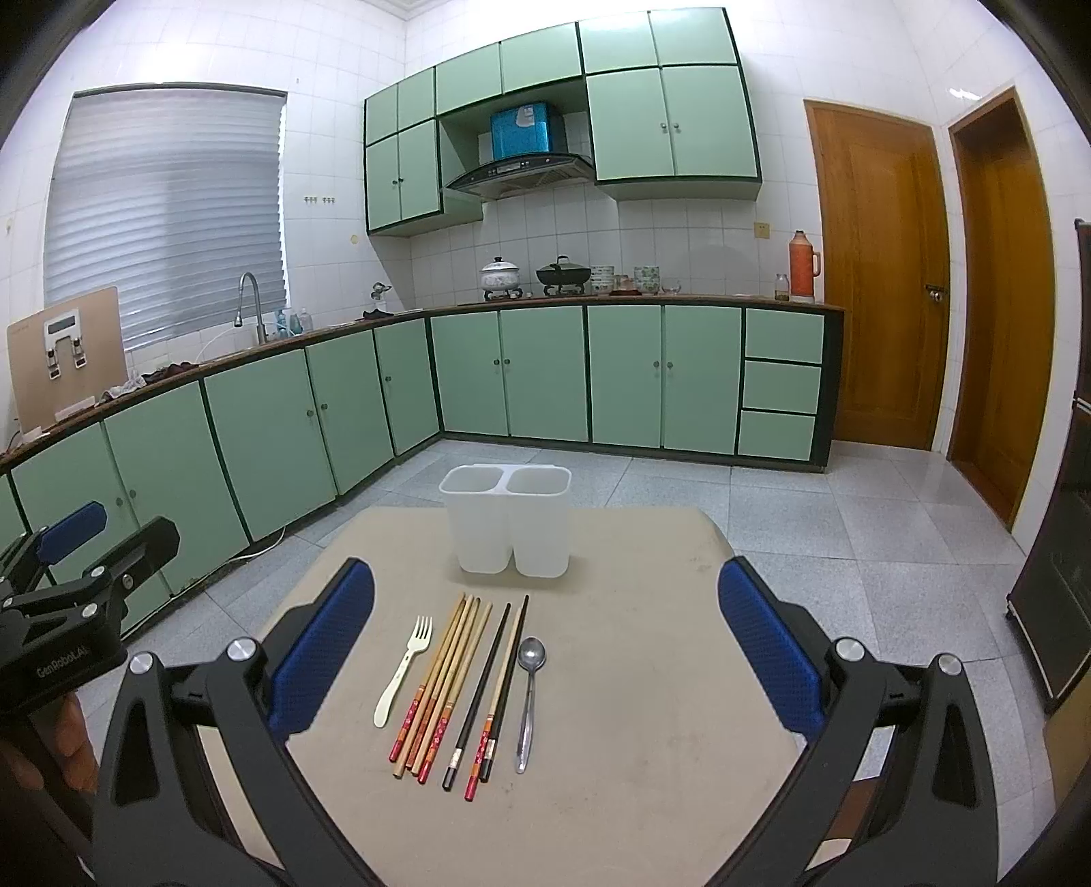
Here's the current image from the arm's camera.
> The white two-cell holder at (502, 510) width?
14.2 cm
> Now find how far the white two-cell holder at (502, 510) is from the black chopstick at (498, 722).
23.6 cm
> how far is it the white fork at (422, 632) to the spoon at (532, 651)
12.9 cm
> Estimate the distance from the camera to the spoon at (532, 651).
38.8 cm
